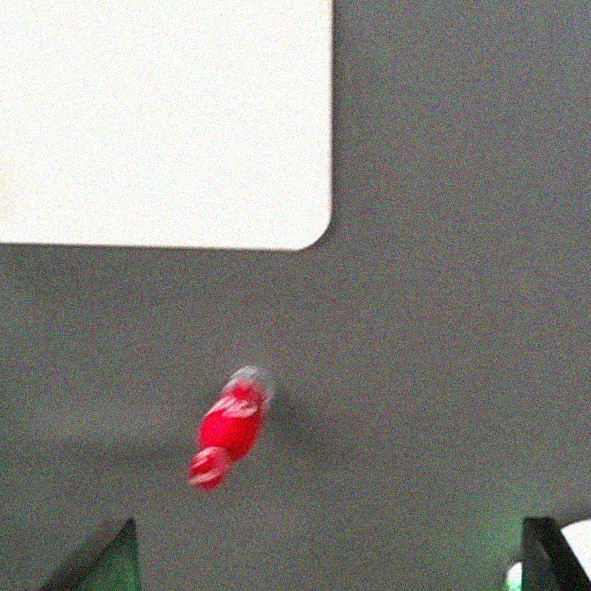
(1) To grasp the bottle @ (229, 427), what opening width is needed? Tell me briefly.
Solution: Probably around 5.4 cm.
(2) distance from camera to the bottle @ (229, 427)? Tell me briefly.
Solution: Approximately 61.5 cm.
